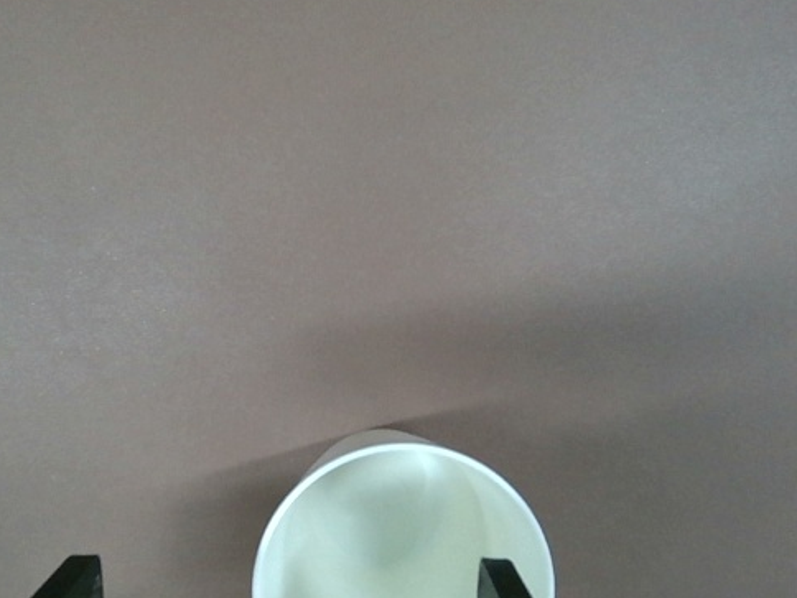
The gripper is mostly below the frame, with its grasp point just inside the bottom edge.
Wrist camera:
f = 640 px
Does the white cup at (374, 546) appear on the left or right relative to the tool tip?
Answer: The white cup at (374, 546)? right.
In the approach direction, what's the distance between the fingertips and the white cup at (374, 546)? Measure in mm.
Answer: 76 mm in the pointing direction.
